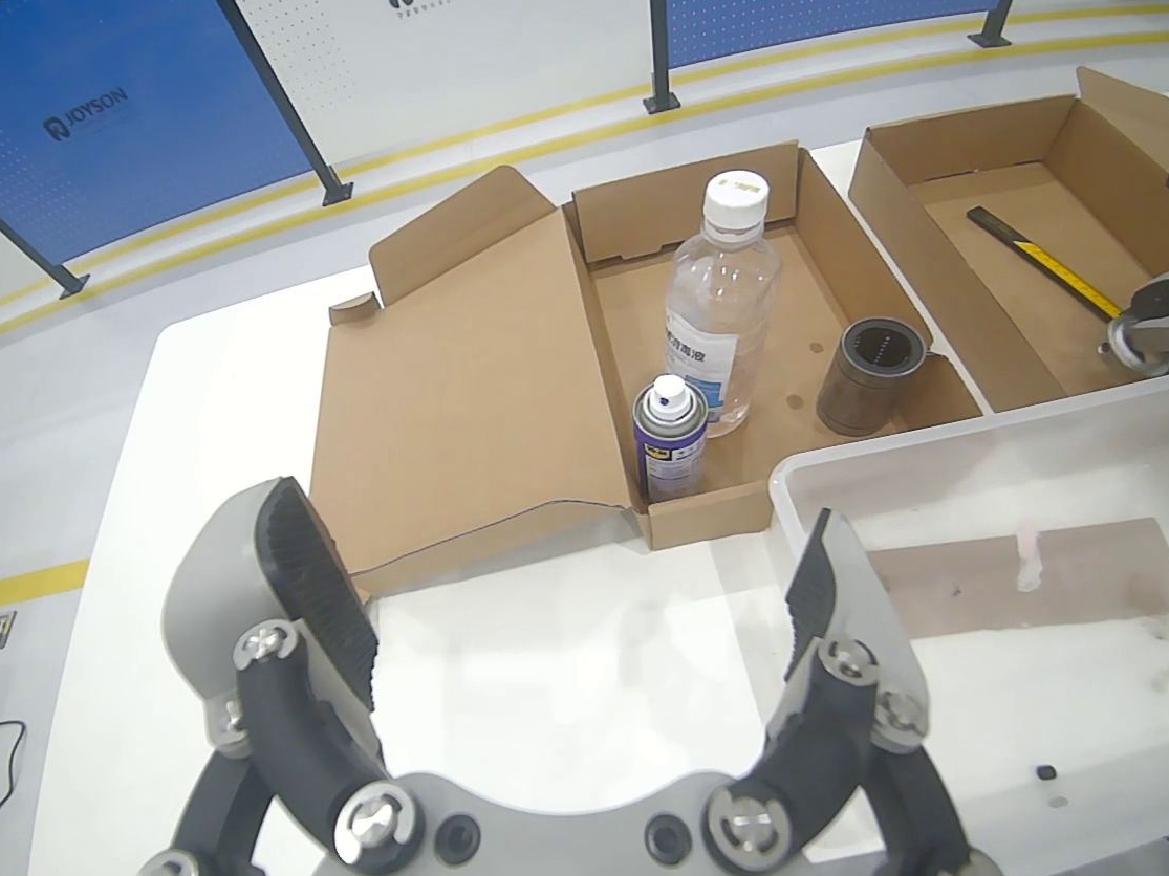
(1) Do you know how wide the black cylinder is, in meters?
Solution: Approximately 0.050 metres.
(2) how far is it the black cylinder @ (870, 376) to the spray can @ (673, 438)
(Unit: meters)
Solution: Best guess: 0.138 metres.
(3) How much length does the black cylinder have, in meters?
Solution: About 0.083 metres.
